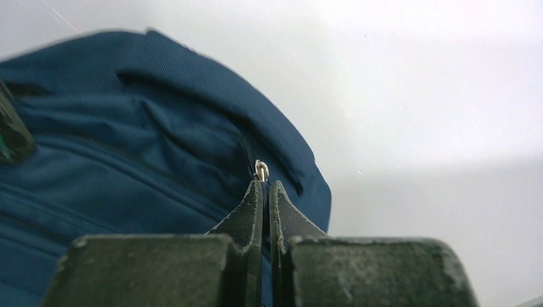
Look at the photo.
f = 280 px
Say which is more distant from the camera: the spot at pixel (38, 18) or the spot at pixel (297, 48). the spot at pixel (38, 18)
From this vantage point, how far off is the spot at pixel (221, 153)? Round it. around 0.17 meters
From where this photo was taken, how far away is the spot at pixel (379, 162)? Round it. around 0.43 meters
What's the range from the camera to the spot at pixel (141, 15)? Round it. around 0.43 meters
